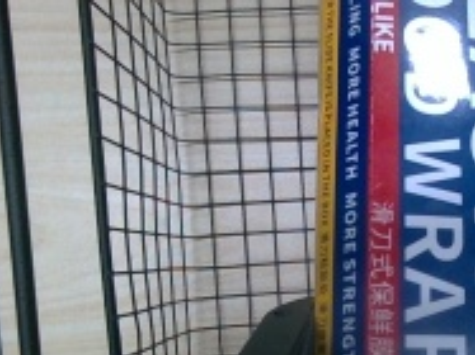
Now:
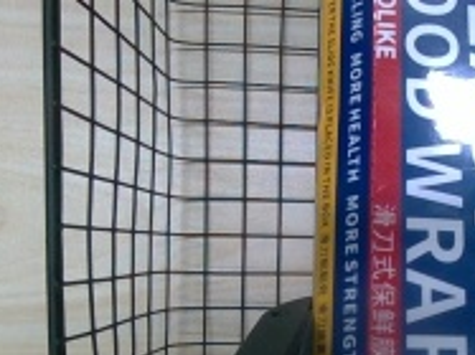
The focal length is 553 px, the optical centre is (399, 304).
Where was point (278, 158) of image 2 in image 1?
[268, 166]
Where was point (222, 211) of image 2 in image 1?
[225, 215]
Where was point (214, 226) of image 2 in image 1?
[220, 228]
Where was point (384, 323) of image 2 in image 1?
moved
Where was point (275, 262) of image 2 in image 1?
[273, 254]
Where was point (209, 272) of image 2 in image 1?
[218, 267]
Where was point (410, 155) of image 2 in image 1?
moved
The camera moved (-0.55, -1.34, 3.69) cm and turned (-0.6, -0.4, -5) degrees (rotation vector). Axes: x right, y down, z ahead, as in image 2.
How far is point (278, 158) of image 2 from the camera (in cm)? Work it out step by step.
In image 1: (268, 166)
Lens distortion: small
With the camera's turn undone = (268, 166) rotated by (0.6, 0.4, 5) degrees = (284, 149)
Disparity in y = 149 - 158 = -9 px, too small to triangulate
Depth by eye ≈ 19.3 cm
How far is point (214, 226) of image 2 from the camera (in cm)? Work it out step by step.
In image 1: (220, 228)
Lens distortion: small
With the camera's turn undone = (220, 228) rotated by (0.6, 0.4, 5) degrees = (232, 207)
Disparity in y = 207 - 226 = -19 px
Pixels from centre = 207 - 304 = -97 px
Depth = (focal length * move down - pixels from centre * move ahead) / disparity = (553 * (-1.34) - (-97) * 3.69) / (-19) = (-741.02 - (-357.93)) / (-19) = -383.09 / (-19) = 20.2 cm
